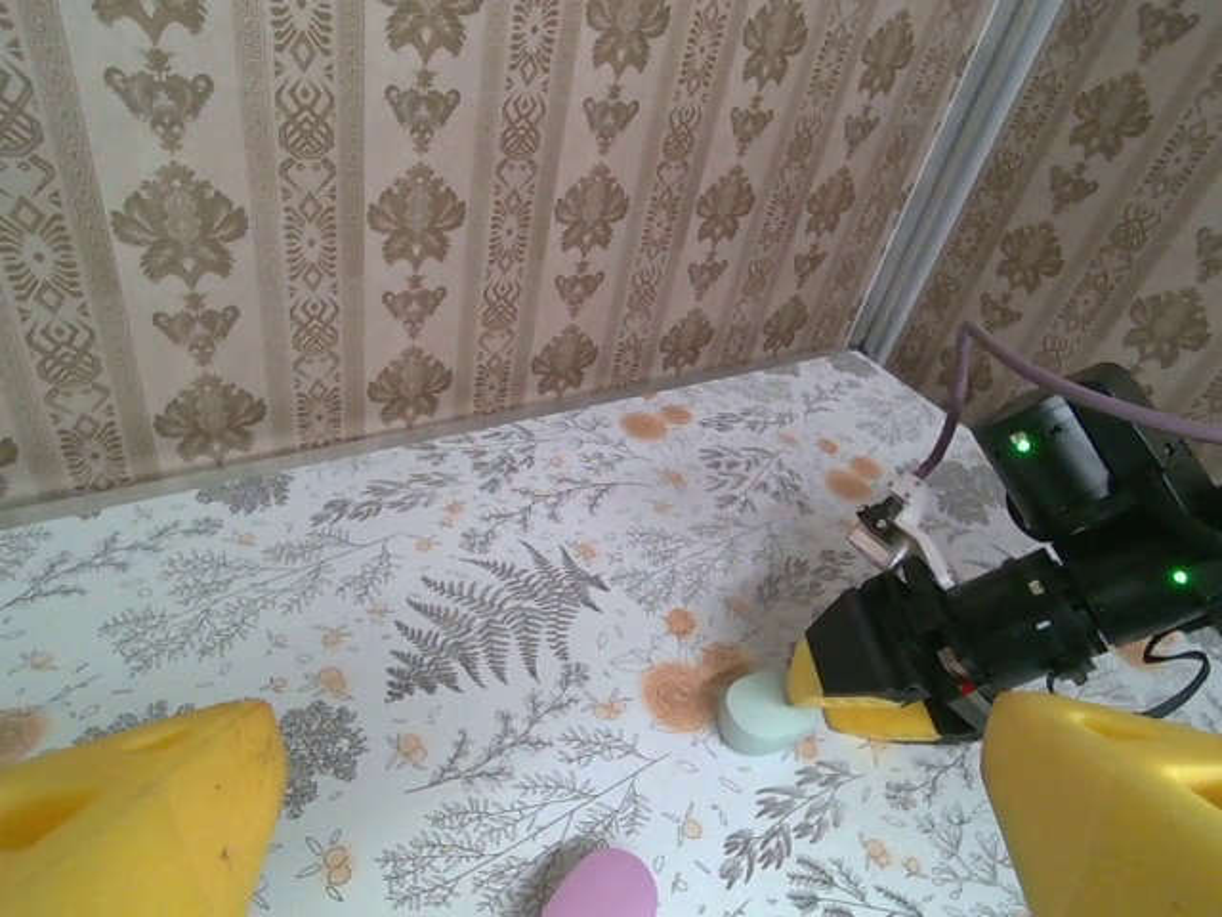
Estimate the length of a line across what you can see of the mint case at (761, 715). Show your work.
Physical size ≈ 4.4 cm
Opposite edges: (731, 685), (791, 744)
Size in pixels = √((791 - 731)² + (744 - 685)²) = 84 px
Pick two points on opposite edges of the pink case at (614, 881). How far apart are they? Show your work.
Physical size ≈ 4.2 cm
Opposite edges: (562, 881), (655, 881)
Size in pixels = 655 - 562 = 93 px
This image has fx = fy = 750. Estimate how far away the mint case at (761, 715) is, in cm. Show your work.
Depth = focal length × physical size / size in pixels = 750 × 4.4 / 84 = 39.3 cm
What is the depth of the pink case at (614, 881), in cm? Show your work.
Depth = focal length × physical size / size in pixels = 750 × 4.2 / 93 = 33.9 cm
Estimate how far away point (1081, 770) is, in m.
0.072
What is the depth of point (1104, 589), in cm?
34.0
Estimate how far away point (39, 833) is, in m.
0.066
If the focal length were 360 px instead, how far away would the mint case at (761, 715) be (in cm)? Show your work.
Depth = focal length × physical size / size in pixels = 360 × 4.4 / 84 = 18.9 cm
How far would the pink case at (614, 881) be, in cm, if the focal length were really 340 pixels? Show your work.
Depth = focal length × physical size / size in pixels = 340 × 4.2 / 93 = 15.4 cm
